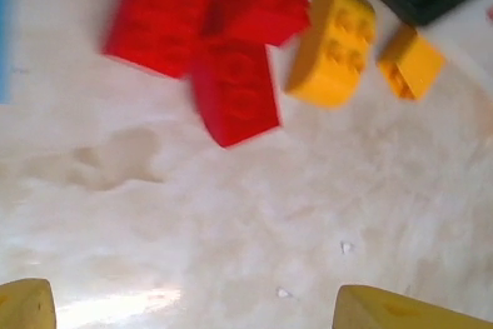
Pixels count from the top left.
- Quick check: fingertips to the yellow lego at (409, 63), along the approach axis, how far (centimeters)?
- That'd be 19.6 centimeters.
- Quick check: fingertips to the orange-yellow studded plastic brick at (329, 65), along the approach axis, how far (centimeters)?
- That'd be 16.2 centimeters.
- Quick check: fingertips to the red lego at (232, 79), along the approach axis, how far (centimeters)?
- That'd be 13.0 centimeters.
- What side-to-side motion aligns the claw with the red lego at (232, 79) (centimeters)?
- Close to 1.5 centimeters right.
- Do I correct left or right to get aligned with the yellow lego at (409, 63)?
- Right!
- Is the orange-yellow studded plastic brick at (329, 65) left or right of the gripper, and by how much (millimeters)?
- Probably 66 millimeters right.
